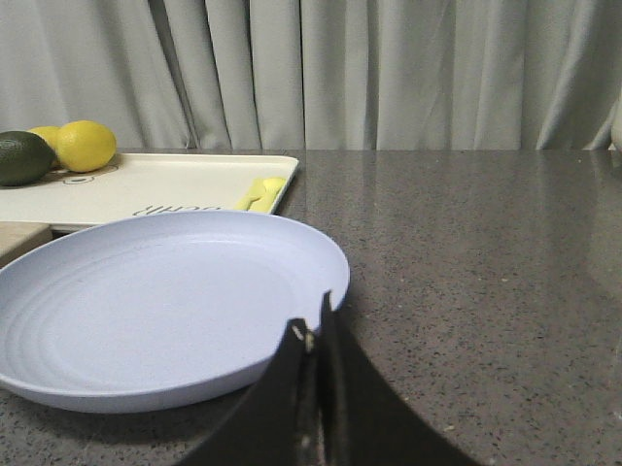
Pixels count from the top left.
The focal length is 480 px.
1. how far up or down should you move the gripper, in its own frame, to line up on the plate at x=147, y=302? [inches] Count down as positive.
3.7
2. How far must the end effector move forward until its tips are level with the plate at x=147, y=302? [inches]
7.3
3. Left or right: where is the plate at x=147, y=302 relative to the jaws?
left
